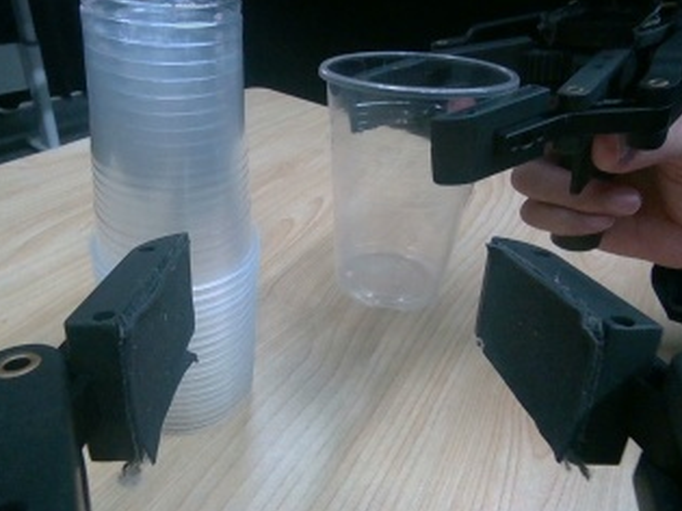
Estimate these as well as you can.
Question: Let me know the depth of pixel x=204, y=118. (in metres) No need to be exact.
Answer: About 0.15 m

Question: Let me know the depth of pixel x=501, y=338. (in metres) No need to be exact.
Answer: About 0.10 m

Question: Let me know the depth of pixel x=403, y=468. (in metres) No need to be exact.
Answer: About 0.23 m

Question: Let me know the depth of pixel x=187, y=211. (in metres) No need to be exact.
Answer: About 0.16 m

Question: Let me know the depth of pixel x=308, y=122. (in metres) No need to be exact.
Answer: About 0.59 m

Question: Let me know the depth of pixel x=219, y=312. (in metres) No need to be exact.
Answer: About 0.19 m

